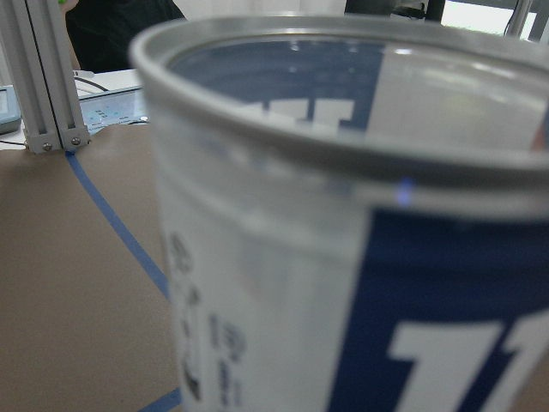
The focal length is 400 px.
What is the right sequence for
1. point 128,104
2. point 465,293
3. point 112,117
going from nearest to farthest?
point 465,293, point 112,117, point 128,104

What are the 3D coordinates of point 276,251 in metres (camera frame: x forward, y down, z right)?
(0.110, 0.012, 0.001)

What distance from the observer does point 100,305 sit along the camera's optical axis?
29.2 cm

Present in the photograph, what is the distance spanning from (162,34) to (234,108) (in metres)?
0.082

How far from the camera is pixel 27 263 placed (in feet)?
1.063

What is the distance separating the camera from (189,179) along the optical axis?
12.6cm

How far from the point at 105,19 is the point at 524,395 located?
1396mm

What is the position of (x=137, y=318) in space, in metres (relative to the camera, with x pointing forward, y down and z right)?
(0.283, 0.079, -0.097)

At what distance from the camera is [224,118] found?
0.374 ft

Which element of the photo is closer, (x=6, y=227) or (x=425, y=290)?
(x=425, y=290)

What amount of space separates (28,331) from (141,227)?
0.130 metres

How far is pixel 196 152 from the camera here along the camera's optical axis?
0.122 m

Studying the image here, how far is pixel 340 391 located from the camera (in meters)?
0.124

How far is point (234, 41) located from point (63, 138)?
1.255 feet

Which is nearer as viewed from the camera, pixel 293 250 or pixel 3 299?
pixel 293 250

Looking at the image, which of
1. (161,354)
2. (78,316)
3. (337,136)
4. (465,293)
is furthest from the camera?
(78,316)

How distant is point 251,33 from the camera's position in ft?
0.590

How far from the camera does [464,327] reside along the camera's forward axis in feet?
0.448

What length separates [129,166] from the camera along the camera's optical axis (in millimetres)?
470

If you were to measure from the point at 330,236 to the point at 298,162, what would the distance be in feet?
0.072

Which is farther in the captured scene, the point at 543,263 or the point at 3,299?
the point at 3,299

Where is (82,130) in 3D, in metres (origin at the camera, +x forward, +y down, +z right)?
(0.492, -0.096, -0.237)
